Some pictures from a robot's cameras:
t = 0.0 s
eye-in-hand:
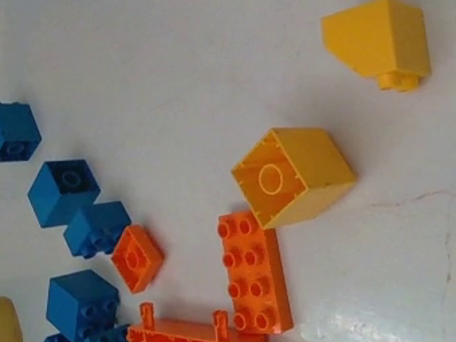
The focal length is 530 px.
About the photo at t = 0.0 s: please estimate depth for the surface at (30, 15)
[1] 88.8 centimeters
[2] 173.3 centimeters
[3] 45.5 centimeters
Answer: [3]
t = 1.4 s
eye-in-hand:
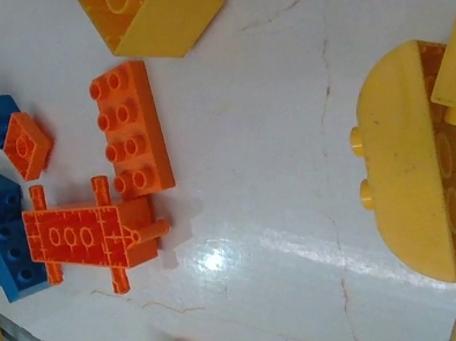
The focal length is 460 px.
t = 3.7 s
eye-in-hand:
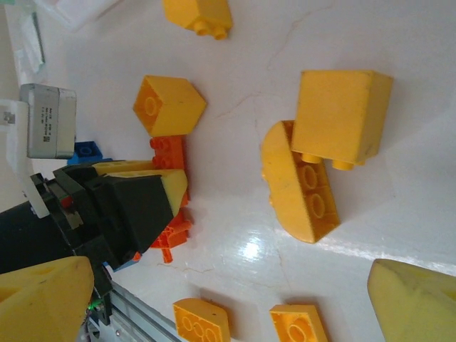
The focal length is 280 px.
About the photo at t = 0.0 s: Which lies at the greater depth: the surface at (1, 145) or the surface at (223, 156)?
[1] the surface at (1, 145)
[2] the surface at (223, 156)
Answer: [1]
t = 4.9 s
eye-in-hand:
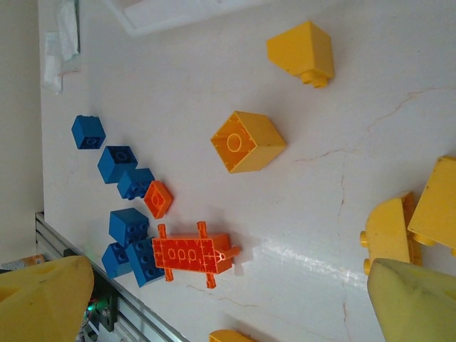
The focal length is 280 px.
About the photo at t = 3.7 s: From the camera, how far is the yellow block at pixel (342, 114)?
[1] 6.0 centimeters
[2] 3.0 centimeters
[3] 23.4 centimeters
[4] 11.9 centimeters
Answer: [4]
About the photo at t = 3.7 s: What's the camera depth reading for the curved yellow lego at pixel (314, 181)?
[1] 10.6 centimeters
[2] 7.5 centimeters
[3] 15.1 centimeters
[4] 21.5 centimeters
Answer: [3]
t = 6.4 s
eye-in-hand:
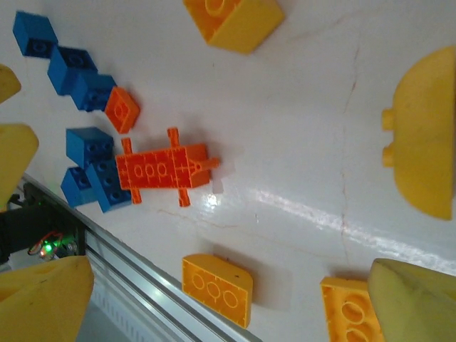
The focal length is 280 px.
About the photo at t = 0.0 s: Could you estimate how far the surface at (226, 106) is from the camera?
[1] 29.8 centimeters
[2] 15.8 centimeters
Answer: [1]
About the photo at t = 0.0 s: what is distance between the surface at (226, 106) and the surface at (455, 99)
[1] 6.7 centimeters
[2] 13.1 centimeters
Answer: [2]
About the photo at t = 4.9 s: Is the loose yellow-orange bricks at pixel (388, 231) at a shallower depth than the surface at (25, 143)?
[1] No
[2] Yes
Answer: [2]
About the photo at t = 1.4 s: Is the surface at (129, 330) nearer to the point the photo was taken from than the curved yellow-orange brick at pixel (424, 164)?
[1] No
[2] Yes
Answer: [1]
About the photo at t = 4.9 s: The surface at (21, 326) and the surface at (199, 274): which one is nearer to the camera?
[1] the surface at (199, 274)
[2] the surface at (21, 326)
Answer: [2]
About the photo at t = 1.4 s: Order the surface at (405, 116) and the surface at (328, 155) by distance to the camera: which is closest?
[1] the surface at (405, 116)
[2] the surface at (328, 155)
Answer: [1]
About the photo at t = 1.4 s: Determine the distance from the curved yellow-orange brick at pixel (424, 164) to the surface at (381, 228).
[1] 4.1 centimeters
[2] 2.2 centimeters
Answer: [2]
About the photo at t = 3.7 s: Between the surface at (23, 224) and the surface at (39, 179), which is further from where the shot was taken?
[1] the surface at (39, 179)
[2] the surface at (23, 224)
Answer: [1]
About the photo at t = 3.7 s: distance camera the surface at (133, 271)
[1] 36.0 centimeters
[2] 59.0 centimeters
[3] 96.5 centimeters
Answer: [1]
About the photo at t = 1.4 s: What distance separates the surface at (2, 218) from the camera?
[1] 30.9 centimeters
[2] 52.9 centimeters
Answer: [1]
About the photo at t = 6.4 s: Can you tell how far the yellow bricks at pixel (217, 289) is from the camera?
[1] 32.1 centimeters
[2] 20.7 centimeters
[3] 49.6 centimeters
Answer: [2]
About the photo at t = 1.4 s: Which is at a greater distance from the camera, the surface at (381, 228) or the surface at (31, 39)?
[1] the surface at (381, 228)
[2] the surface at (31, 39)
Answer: [2]
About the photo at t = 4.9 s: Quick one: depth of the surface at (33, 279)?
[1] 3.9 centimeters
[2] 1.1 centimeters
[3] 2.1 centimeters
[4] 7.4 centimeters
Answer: [4]
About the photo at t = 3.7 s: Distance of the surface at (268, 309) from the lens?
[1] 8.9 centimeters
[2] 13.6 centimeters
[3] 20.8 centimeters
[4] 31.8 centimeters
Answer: [3]
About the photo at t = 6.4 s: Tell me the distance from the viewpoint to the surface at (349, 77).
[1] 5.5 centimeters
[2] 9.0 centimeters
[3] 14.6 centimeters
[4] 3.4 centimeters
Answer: [3]
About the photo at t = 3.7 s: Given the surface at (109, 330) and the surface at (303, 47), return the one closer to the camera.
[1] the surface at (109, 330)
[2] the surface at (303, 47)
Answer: [2]
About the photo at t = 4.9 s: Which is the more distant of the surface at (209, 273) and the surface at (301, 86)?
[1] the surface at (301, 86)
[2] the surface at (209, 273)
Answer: [2]
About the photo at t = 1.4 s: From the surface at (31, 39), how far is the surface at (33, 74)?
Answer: 2.1 centimeters
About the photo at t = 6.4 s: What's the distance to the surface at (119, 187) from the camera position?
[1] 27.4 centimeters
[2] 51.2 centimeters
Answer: [1]
